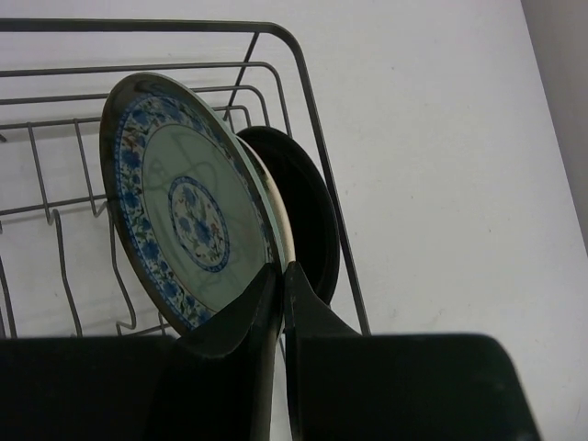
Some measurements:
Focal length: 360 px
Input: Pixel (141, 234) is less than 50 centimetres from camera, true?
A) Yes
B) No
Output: A) Yes
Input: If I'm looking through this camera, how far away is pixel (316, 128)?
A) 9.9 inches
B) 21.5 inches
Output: A) 9.9 inches
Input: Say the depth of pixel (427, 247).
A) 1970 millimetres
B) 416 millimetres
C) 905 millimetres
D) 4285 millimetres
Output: B) 416 millimetres
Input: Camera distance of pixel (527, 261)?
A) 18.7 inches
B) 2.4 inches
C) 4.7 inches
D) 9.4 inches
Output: A) 18.7 inches
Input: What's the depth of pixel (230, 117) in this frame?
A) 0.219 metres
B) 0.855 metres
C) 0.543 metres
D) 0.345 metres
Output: D) 0.345 metres
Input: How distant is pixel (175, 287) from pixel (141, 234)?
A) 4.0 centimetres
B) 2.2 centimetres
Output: A) 4.0 centimetres
